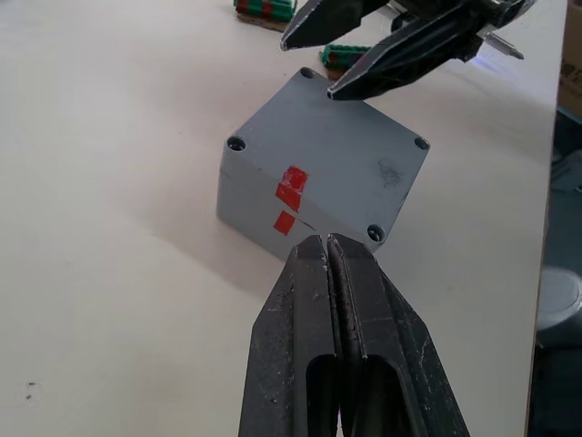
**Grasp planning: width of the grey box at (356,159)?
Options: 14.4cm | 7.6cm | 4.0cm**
7.6cm

